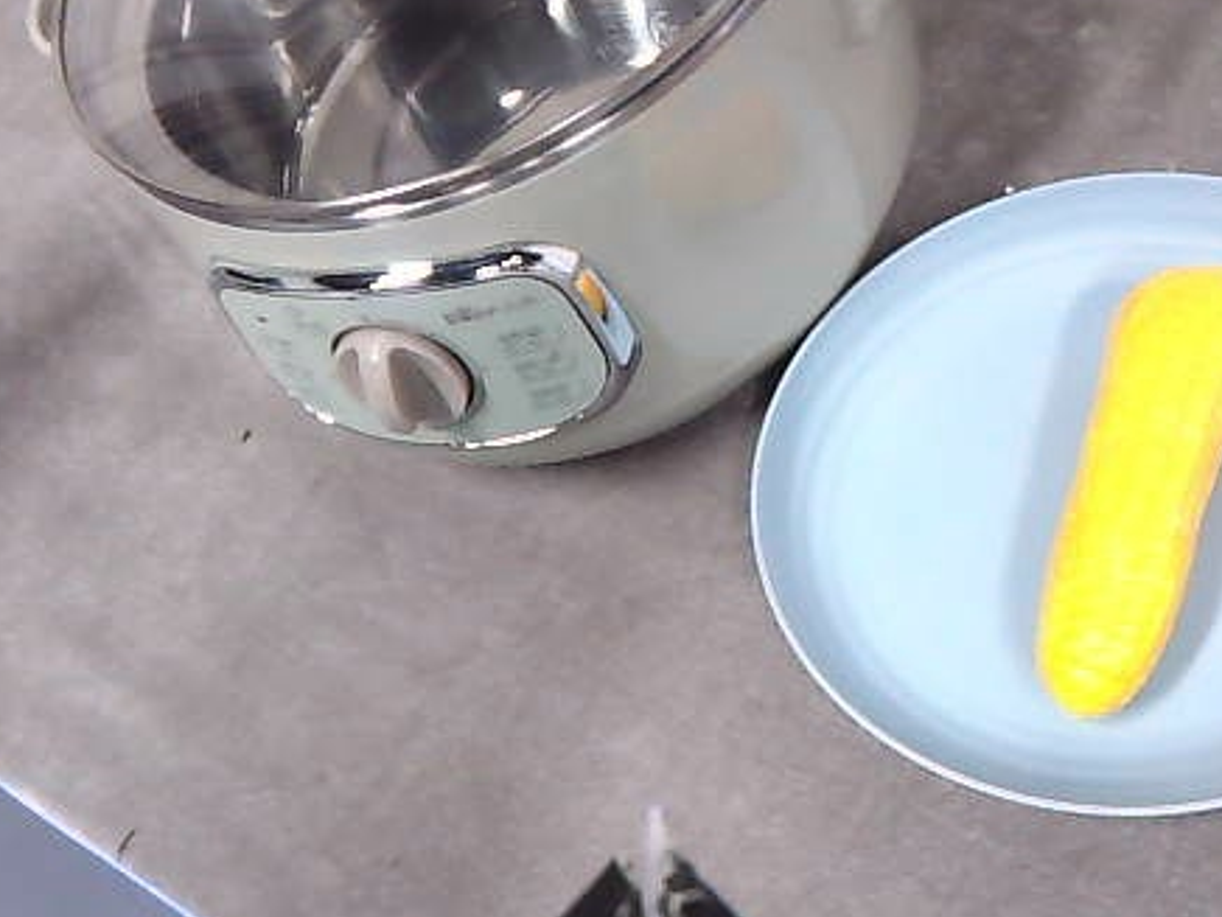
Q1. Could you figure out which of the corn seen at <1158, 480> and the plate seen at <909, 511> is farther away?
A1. plate

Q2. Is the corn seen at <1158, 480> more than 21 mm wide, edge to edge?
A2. Yes

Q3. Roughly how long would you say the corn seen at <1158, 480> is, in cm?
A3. 13.0

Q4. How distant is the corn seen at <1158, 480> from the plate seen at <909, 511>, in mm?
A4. 76

